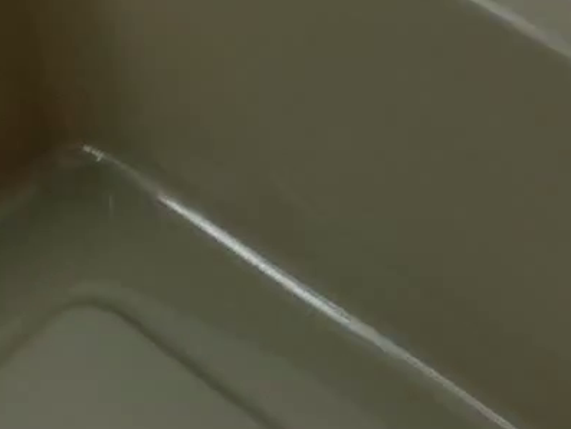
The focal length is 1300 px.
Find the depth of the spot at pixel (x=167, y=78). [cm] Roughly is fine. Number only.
31

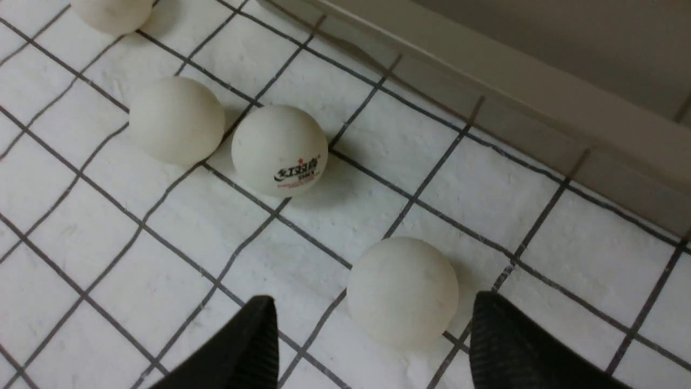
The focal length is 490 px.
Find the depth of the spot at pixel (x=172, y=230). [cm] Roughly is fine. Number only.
23

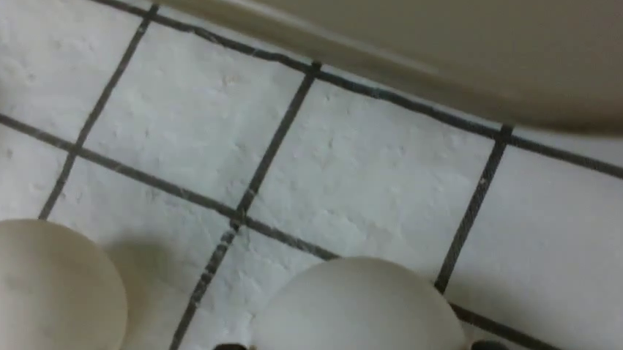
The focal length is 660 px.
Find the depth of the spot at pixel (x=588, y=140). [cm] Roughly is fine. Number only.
14

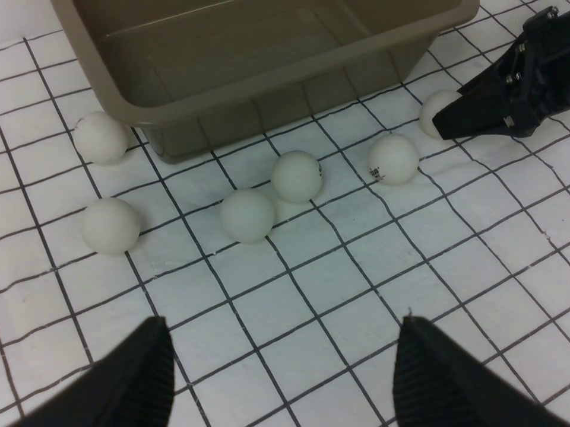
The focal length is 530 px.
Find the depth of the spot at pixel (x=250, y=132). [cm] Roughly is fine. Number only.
43

